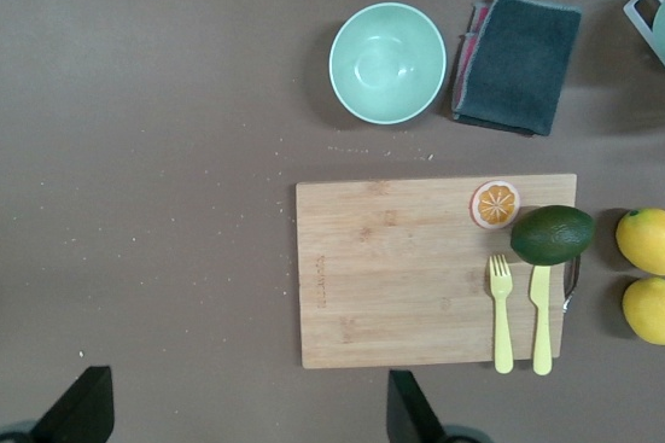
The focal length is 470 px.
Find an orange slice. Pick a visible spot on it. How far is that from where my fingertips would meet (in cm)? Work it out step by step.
Where the fingertips would meet: at (254, 380), depth ≈ 16.4 cm
Orange slice: at (495, 203), depth ≈ 53.7 cm
Forward = object depth − fingertip depth = 53.7 − 16.4 = 37.3 cm
Right of the fingertips ≈ 25.3 cm
Down from the fingertips ≈ -6.8 cm
Total distance = √(forward² + right² + down²) = √(37.3² + 25.3² + (-6.8)²) = 45.6 cm
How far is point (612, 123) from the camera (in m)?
0.536
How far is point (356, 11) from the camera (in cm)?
51.2
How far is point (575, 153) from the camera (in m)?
0.544
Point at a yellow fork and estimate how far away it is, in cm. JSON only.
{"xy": [501, 281], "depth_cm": 55.1}
